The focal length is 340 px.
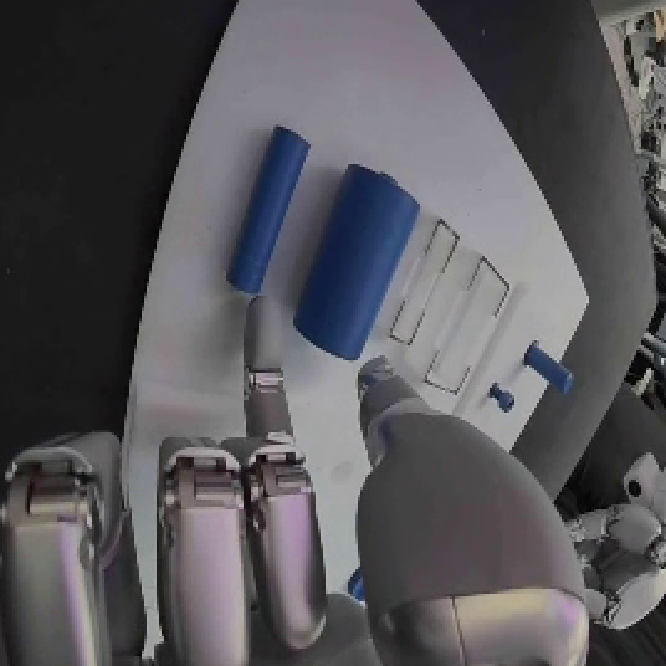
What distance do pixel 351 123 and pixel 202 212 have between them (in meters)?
0.07

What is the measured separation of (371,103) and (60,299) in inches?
5.71

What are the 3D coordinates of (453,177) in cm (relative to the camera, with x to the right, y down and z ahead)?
(6.5, -7.0, 17.2)

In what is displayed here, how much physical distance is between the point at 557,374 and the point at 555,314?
0.209 ft

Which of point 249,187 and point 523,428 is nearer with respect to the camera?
point 249,187

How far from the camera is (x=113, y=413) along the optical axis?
0.13 meters

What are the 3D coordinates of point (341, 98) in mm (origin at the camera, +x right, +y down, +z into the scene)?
(4, -80, 132)

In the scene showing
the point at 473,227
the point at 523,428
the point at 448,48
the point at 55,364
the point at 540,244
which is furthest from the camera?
the point at 523,428

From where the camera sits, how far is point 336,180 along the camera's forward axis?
0.14 meters

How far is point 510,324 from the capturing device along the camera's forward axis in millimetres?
236

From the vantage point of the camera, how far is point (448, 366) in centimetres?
19.5

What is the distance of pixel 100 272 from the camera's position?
0.11m

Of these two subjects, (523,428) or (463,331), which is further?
(523,428)

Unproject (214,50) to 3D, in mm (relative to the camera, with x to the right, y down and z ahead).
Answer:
(-42, -86, 106)

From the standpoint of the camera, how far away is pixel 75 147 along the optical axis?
0.09 metres

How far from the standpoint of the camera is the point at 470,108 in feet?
0.53

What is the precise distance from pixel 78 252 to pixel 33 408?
0.06 meters

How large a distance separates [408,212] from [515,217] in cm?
12.7

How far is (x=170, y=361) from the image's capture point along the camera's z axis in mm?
132

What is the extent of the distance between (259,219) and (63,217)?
7.6cm

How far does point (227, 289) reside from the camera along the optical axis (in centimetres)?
13.6

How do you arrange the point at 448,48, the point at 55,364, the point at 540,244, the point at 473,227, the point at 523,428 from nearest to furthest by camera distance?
the point at 55,364 → the point at 448,48 → the point at 473,227 → the point at 540,244 → the point at 523,428

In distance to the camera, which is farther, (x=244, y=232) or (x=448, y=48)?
(x=448, y=48)
